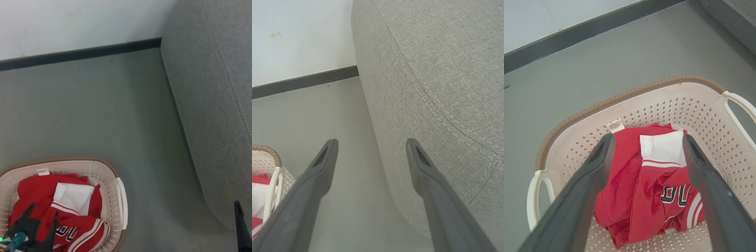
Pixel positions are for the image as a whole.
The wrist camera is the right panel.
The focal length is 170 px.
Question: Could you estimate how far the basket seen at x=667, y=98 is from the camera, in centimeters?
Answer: The depth is 28.6cm.

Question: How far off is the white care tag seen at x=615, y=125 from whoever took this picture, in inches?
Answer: About 11.8in.

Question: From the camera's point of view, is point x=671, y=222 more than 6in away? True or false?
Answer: true

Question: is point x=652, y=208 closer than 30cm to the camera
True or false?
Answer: true

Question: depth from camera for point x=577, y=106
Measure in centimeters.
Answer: I'd say 41.9cm.

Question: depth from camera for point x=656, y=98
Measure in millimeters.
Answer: Roughly 281mm.

